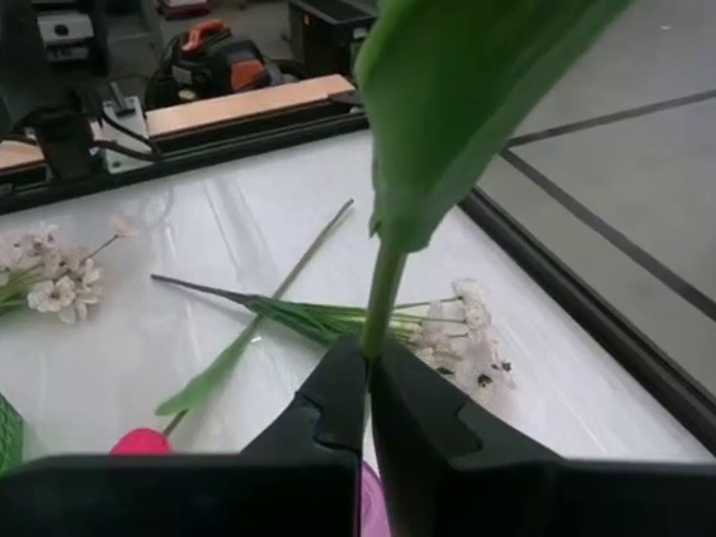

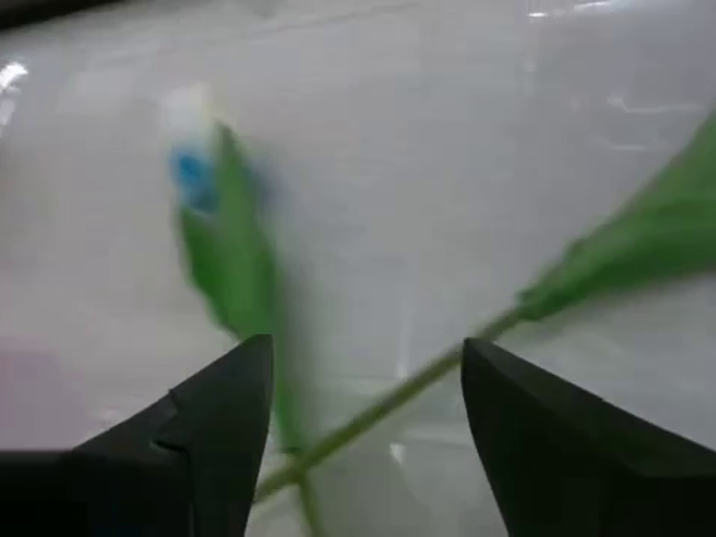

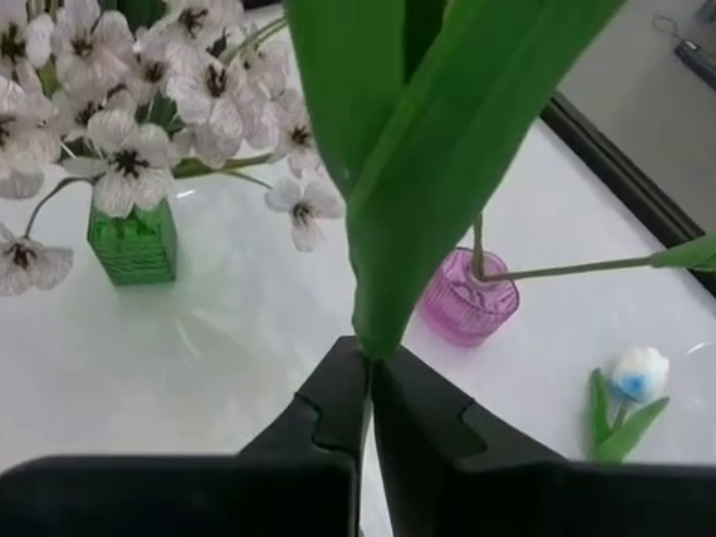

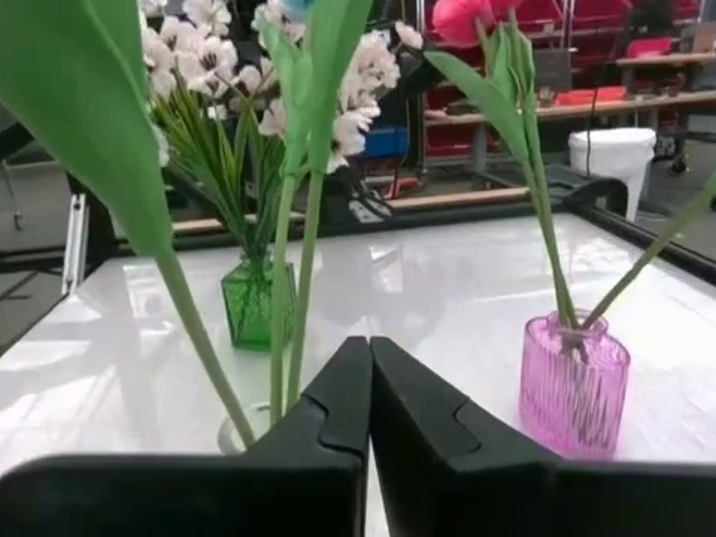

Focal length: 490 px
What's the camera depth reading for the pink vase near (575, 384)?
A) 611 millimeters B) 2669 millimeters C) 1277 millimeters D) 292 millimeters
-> D)
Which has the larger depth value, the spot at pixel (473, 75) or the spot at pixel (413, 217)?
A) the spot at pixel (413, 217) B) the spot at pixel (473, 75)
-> A)
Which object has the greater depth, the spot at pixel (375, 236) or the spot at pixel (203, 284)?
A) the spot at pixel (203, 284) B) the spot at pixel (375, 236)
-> B)
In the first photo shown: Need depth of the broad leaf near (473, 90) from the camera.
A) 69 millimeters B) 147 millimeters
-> A)
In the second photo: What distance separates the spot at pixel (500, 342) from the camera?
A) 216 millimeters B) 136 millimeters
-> B)
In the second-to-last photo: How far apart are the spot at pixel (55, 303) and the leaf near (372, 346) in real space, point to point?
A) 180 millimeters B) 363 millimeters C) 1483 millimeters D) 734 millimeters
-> B)
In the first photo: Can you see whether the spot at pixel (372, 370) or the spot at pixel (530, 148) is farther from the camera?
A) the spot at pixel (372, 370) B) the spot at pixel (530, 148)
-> B)
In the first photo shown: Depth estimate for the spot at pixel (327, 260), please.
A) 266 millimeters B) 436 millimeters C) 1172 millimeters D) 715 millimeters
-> B)
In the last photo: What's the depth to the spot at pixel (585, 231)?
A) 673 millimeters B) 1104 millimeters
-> A)
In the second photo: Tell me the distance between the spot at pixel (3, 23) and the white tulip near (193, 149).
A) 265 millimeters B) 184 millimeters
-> A)
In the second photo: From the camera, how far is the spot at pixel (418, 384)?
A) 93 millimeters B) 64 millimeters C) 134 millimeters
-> C)
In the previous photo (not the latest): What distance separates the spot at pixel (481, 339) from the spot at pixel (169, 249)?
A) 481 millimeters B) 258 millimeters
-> B)
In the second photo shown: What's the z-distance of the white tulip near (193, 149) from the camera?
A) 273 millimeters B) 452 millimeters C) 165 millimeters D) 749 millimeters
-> C)
